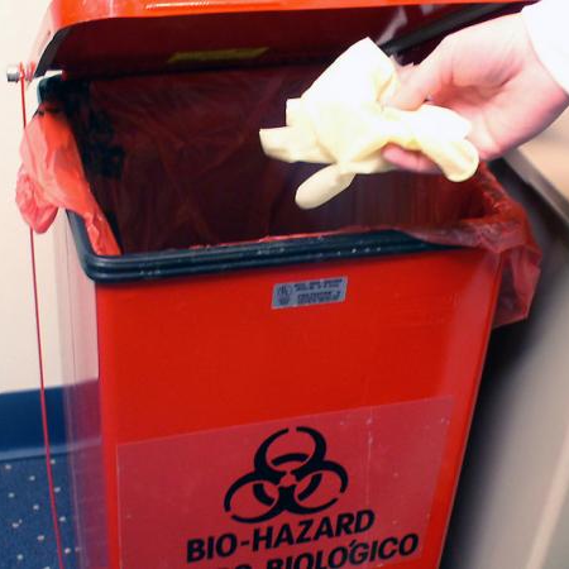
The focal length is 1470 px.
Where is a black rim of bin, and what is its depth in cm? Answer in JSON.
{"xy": [239, 253], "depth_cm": 135.9}
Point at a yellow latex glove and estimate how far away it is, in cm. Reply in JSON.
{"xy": [363, 127], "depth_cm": 130.2}
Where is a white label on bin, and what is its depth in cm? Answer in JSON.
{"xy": [309, 292], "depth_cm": 141.6}
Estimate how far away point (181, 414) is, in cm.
146.3
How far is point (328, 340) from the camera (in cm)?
146.0
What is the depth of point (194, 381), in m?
1.44
